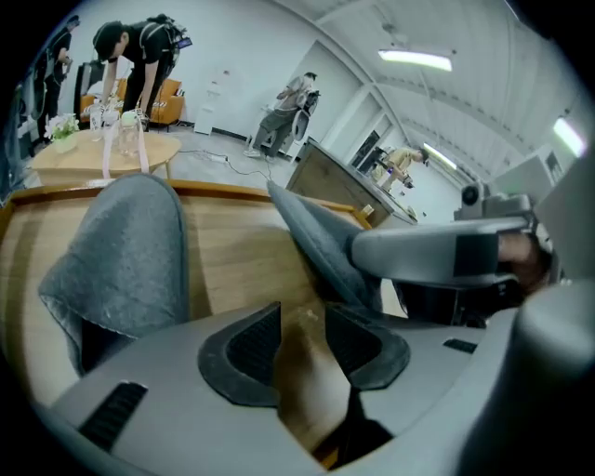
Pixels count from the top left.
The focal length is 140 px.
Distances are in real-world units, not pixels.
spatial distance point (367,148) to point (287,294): 5.18 metres.
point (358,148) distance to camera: 3.59 metres.
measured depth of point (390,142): 3.66 metres.
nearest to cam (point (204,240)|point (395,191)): Point (204,240).
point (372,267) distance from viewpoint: 0.07 metres.
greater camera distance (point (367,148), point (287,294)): Point (367,148).
